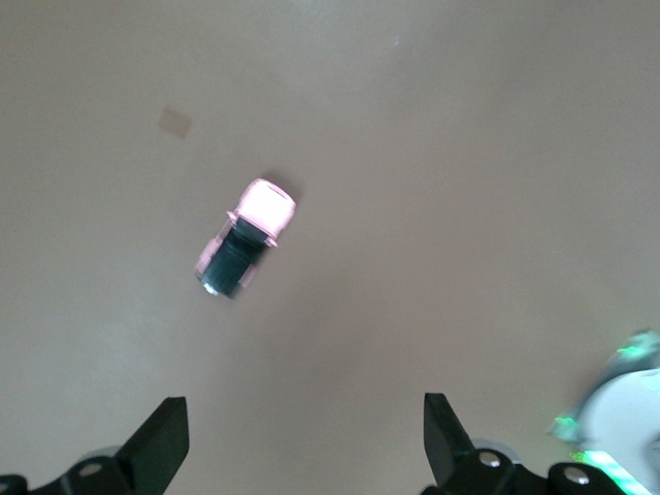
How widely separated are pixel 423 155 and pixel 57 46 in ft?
1.267

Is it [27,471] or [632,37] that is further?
[27,471]

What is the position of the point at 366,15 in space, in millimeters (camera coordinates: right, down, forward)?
(34, -242, 406)

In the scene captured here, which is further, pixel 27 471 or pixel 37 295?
pixel 27 471

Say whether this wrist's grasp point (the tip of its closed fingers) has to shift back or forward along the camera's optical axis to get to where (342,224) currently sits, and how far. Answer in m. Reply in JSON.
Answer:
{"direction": "forward", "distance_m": 0.297}

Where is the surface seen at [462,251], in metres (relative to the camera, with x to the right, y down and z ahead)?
(0.157, -0.001, 0.484)

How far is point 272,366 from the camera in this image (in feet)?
1.639

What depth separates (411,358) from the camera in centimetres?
51.6

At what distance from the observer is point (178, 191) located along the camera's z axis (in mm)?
434

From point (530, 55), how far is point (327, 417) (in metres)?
0.496

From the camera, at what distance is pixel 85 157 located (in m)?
0.415

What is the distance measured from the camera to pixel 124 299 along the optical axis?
1.505ft

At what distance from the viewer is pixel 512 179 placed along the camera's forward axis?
0.466 m

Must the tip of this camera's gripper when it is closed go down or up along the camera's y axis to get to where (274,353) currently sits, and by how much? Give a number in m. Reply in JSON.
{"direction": "down", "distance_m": 0.063}

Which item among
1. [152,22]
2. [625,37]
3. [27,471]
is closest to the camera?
[152,22]

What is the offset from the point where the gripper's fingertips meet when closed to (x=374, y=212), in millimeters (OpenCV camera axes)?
(58, -107, 297)

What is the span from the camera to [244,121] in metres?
0.421

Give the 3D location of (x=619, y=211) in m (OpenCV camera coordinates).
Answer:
(0.354, -0.050, 0.491)

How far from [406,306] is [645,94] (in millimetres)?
367

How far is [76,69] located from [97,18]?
0.053 metres

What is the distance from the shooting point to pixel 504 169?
18.19 inches

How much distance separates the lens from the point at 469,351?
521mm

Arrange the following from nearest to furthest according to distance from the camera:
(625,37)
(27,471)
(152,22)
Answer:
(152,22) → (625,37) → (27,471)

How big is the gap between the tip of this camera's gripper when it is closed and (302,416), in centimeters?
39.1

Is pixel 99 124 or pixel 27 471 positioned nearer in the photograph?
pixel 99 124

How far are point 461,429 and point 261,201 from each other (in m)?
0.341

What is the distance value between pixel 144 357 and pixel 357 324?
0.855 feet
